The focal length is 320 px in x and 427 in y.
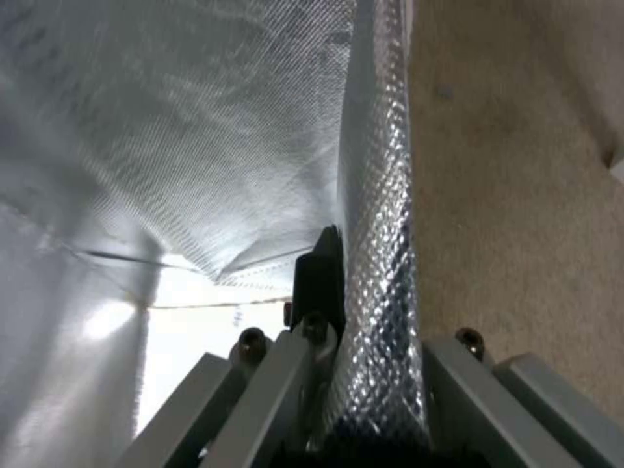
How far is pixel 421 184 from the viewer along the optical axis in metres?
0.442

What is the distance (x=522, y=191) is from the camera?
46.2 cm

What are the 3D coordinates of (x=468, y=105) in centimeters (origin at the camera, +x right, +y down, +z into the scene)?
(26.0, -16.2, 52.8)

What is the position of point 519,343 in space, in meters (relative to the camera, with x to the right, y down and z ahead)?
(0.236, 0.094, 0.359)

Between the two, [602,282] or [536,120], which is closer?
[602,282]

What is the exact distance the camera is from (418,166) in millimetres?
457

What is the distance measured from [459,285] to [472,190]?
0.412ft

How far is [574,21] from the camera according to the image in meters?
0.670

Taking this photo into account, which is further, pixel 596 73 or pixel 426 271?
pixel 596 73

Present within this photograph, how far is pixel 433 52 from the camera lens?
1.889 ft

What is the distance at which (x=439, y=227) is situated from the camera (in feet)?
1.356

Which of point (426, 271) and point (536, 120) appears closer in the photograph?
point (426, 271)

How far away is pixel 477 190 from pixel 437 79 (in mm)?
182

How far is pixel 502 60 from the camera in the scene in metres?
0.591

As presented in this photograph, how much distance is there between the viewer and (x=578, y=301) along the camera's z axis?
395 mm

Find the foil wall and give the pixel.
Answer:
(376, 260)

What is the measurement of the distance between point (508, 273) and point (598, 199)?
211 mm

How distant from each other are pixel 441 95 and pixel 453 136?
0.243 feet
